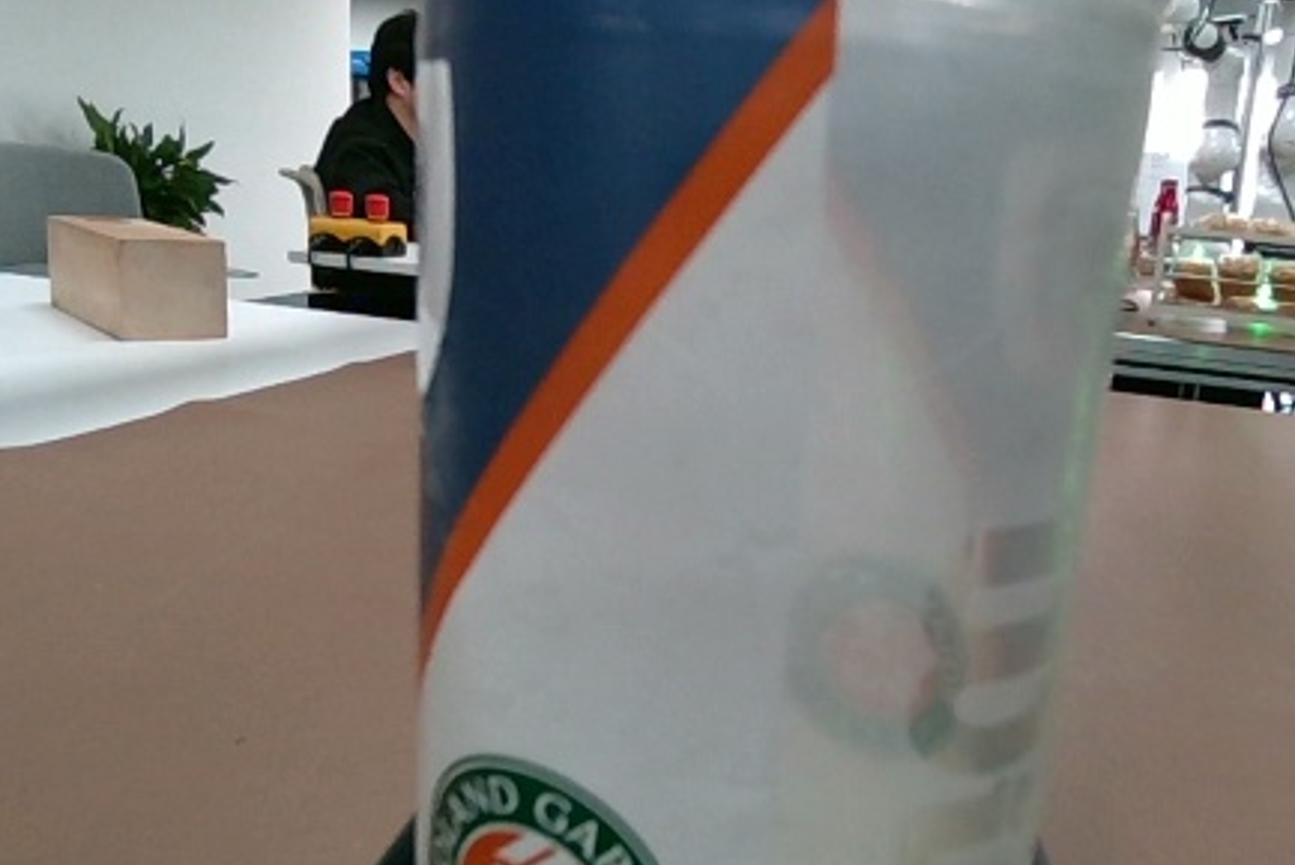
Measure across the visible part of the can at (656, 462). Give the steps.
Physical size ≈ 5.7 cm
Edges: (423, 462), (1087, 462)
Size in pixels = 1087 − 423 = 664 px
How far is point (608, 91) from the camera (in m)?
0.08
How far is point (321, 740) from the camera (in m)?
0.36
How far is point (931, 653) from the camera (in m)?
0.10
